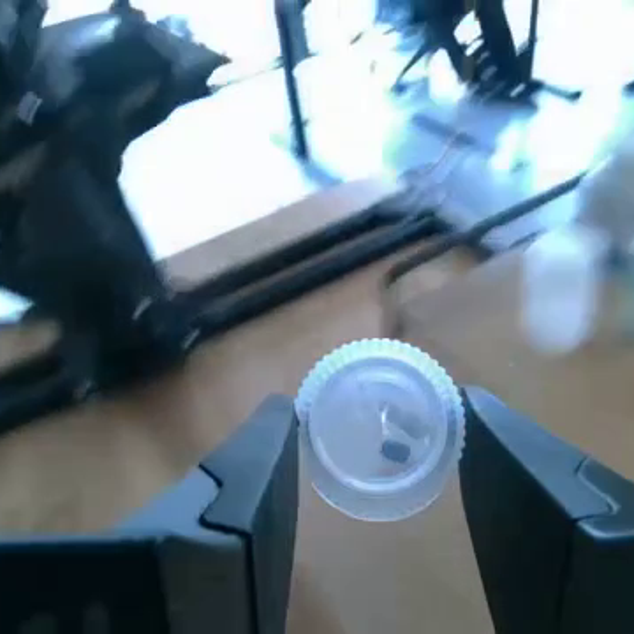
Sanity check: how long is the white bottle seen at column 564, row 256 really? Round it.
0.07 m

